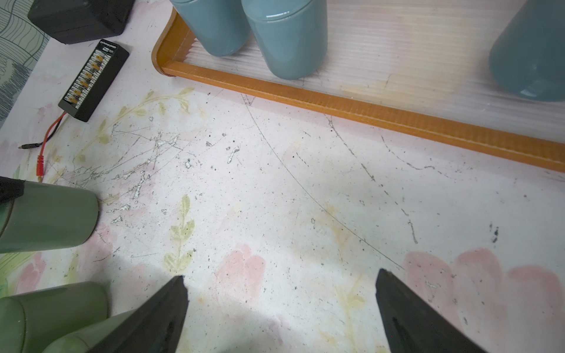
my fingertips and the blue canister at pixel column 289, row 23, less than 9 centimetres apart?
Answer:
No.
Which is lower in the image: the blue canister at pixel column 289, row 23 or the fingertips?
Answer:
The fingertips.
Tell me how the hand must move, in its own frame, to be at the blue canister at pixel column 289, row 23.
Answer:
0.6 centimetres right, then 11.8 centimetres up, then 13.8 centimetres forward.
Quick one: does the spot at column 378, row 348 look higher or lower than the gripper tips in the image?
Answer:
Lower.
